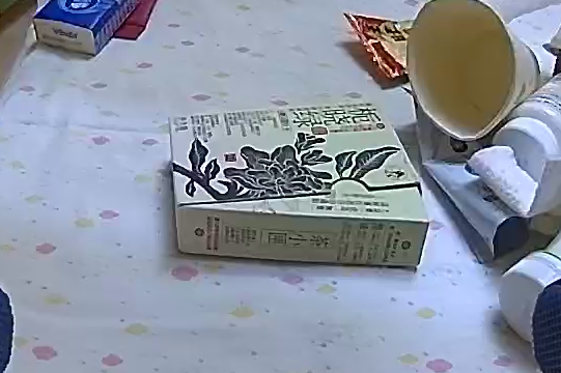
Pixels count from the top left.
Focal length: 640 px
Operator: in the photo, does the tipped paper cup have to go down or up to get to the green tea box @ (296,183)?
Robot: Down
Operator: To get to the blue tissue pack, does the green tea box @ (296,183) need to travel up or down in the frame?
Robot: Up
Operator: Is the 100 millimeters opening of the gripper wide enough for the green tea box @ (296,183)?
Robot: No
